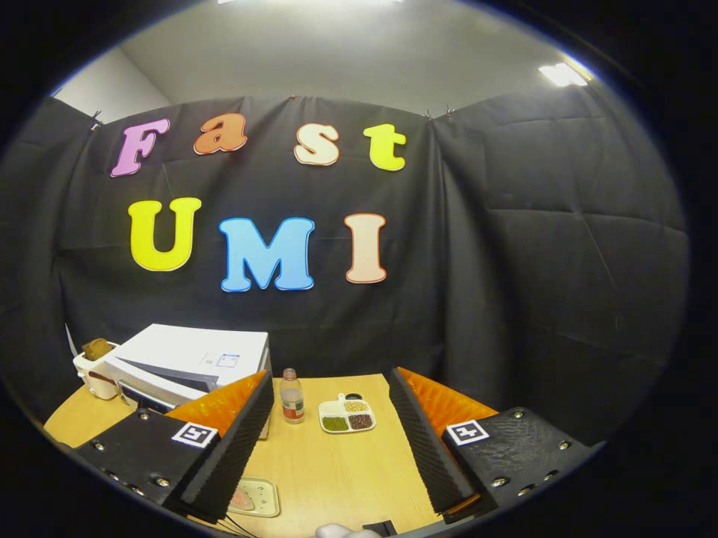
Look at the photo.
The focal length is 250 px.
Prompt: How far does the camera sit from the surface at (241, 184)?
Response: about 753 mm

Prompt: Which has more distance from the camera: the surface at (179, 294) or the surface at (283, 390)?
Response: the surface at (179, 294)

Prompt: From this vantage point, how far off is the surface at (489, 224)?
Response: about 734 mm

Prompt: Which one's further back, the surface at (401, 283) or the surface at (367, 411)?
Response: the surface at (401, 283)

